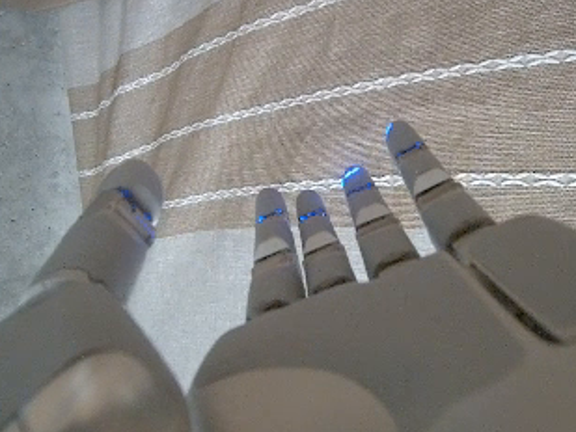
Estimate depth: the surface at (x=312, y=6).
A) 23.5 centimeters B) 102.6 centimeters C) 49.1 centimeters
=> C
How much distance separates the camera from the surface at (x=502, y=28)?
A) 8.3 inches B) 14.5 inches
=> B
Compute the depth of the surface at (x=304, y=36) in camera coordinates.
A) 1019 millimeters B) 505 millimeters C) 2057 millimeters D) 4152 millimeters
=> B
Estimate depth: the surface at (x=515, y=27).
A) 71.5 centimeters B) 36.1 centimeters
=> B
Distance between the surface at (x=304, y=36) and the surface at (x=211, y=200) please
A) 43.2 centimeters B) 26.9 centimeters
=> B
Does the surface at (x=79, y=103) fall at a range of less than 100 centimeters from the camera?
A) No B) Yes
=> B
